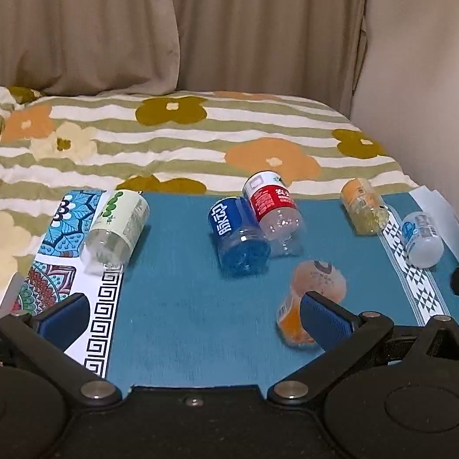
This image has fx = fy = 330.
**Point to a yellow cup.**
(364, 206)

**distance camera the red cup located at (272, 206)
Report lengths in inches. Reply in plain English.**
Its depth is about 16.8 inches.

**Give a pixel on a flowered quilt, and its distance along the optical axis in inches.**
(158, 136), 41.3 inches

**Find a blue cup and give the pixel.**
(239, 237)

